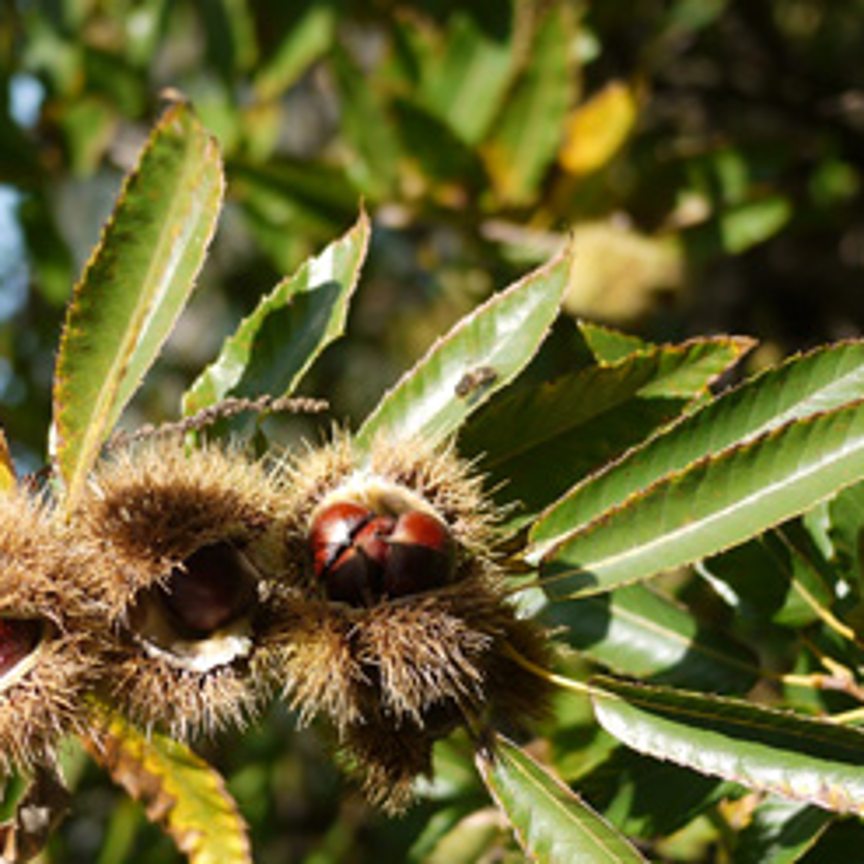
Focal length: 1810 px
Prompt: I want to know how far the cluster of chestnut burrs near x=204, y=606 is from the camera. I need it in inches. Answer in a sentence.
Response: The depth at the cluster of chestnut burrs near x=204, y=606 is 19.7 inches.

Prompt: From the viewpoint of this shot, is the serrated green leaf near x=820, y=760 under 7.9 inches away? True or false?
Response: false

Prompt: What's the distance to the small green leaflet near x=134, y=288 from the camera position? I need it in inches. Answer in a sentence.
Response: In camera coordinates, the small green leaflet near x=134, y=288 has a depth of 21.6 inches.

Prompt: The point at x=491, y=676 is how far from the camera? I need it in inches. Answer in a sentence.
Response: The z-distance from the camera to the point at x=491, y=676 is 20.3 inches.

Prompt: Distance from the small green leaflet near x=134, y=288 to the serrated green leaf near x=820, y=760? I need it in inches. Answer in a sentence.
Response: As the crow flies, the serrated green leaf near x=820, y=760 to the small green leaflet near x=134, y=288 is 9.4 inches.

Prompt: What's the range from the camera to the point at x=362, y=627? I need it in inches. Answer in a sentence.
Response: The range from the camera to the point at x=362, y=627 is 19.1 inches.

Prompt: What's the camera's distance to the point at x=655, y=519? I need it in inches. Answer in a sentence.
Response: The camera is separated from the point at x=655, y=519 by 19.9 inches.

